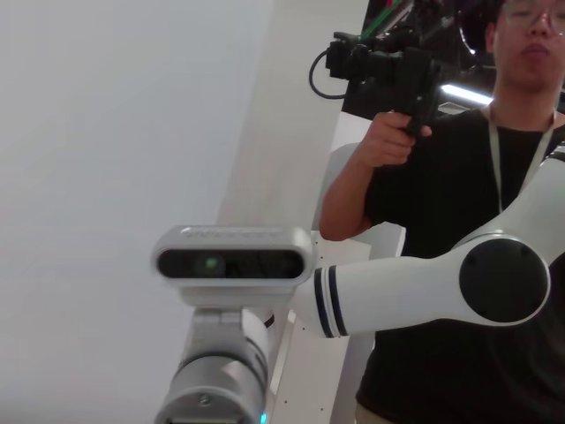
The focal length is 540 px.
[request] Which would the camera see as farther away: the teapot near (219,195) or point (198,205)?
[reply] not in view
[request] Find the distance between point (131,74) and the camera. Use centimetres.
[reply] 68.2
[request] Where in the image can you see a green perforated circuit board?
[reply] not visible
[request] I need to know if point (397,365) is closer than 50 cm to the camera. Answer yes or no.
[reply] no
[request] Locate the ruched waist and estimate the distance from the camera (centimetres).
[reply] not in the image
